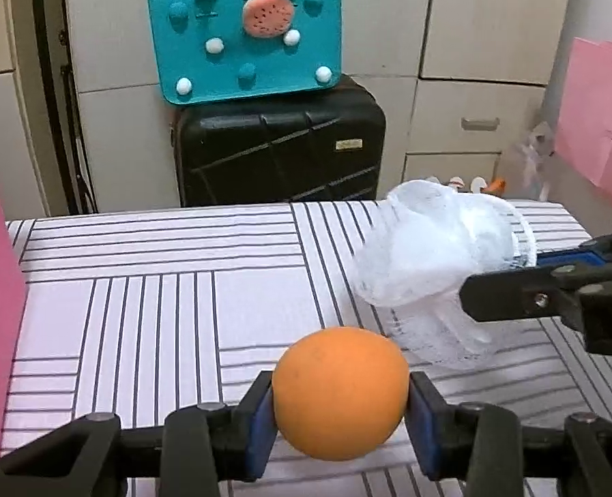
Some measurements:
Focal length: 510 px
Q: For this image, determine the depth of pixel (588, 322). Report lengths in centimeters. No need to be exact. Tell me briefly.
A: The range from the camera to pixel (588, 322) is 12 cm.
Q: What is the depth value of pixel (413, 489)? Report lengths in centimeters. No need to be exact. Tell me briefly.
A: The distance from the camera to pixel (413, 489) is 19 cm.
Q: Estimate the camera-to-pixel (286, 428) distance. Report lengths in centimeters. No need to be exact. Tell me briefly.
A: Pixel (286, 428) appears at a camera distance of 13 cm.
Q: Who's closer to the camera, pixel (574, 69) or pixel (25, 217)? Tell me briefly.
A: Of pixel (574, 69) and pixel (25, 217), the shallower in depth is pixel (574, 69).
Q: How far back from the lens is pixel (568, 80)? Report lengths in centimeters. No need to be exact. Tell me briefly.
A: In this image, the depth of pixel (568, 80) is roughly 87 cm.
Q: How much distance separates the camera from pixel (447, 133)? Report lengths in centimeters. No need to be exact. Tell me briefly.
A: The camera sees pixel (447, 133) at a depth of 112 cm.
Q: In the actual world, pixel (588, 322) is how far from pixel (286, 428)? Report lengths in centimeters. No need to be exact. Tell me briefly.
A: distance from pixel (588, 322) to pixel (286, 428) is roughly 9 cm
